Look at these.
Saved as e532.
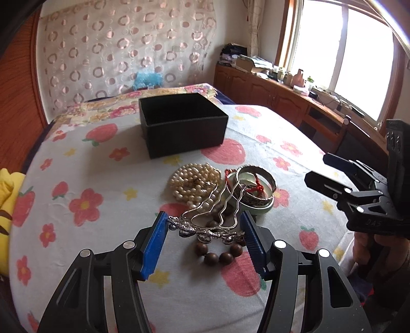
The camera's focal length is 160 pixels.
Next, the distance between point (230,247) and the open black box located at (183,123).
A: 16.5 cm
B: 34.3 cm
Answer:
A
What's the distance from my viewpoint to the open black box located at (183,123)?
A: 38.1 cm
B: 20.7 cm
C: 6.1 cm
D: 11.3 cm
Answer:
B
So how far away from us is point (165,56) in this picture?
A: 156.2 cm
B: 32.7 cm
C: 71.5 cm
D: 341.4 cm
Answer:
A
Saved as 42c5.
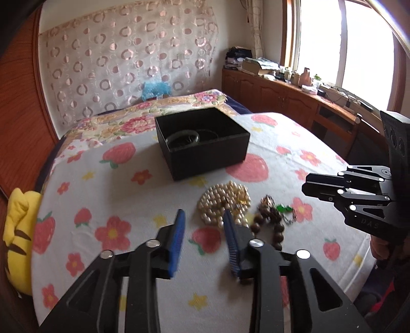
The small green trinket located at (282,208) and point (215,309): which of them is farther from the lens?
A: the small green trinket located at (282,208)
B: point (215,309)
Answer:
A
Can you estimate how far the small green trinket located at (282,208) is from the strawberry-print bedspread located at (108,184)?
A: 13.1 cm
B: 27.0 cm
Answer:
B
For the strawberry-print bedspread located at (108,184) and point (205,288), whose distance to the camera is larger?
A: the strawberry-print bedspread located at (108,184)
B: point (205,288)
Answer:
A
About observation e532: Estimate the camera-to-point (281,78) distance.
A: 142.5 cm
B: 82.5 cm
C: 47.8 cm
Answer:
A
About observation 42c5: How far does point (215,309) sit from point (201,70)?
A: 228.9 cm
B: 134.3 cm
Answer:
A
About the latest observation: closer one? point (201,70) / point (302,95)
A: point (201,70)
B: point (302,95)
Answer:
B
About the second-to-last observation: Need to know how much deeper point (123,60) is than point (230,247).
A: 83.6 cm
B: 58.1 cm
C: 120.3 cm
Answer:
C
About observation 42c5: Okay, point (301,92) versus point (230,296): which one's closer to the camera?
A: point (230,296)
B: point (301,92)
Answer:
A
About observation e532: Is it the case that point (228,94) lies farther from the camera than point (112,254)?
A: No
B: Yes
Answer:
B
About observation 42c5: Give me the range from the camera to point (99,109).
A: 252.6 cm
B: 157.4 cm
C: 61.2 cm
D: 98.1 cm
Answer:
B
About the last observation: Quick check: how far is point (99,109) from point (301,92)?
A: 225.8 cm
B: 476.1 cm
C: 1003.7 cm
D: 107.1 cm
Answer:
A
